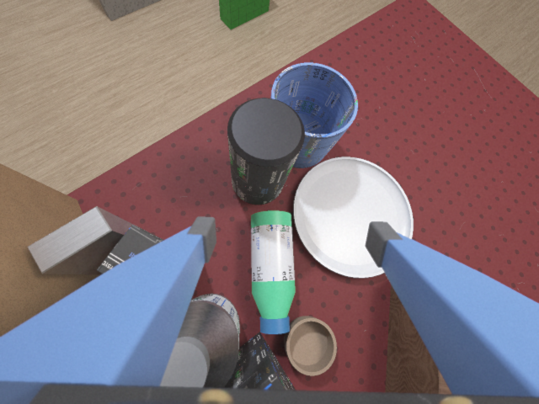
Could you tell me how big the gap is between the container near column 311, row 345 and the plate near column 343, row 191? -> ~5.5 cm
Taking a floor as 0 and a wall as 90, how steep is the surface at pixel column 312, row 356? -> ~0°
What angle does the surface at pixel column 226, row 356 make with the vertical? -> ~34°
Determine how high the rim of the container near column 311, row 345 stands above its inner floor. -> ~1.9 cm
